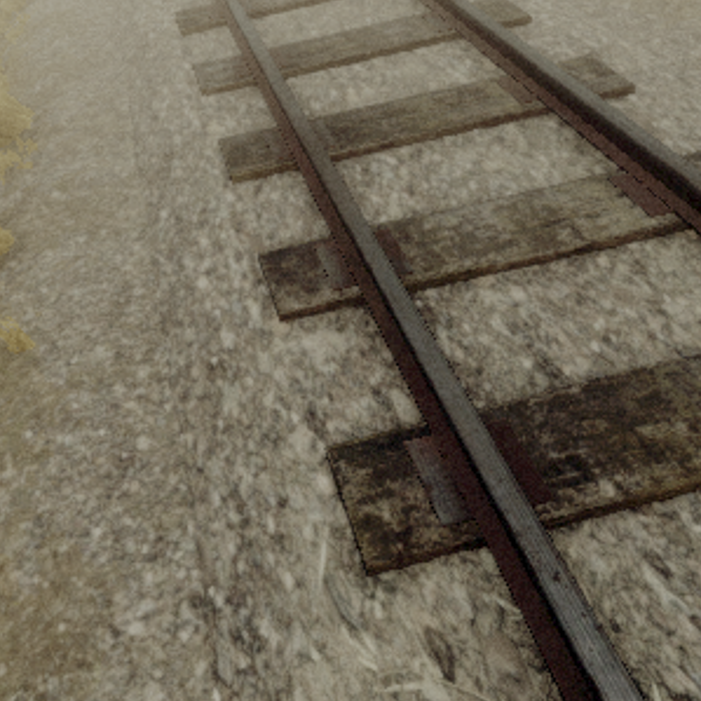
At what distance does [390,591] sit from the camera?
2.70 meters

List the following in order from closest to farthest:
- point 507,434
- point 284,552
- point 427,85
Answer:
point 284,552 < point 507,434 < point 427,85

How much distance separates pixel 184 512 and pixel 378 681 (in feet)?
3.14

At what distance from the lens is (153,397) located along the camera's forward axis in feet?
11.3

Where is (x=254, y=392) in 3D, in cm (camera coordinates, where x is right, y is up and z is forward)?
(-42, -17, 328)

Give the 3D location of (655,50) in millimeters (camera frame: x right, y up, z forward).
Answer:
(2092, 2119, 5448)

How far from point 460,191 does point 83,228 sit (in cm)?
223

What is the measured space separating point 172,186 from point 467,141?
1.80 meters

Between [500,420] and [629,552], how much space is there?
556 millimetres

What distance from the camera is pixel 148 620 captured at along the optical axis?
9.13ft

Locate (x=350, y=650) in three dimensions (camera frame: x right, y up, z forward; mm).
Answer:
(-32, -887, 2576)

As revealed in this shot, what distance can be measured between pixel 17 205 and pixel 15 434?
79.7 inches

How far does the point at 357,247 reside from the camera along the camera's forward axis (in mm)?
3541

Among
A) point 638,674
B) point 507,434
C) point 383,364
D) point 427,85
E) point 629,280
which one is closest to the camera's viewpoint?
point 638,674

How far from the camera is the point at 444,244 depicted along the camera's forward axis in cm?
378

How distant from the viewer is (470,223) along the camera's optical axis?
3.89m

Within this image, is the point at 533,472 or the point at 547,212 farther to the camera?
the point at 547,212

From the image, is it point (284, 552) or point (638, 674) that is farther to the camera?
point (284, 552)

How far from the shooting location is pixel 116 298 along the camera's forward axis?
392 centimetres

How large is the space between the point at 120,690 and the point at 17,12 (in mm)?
7704

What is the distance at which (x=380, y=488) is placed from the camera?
114 inches

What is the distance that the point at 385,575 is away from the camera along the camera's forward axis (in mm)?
2732

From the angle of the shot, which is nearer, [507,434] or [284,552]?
[284,552]
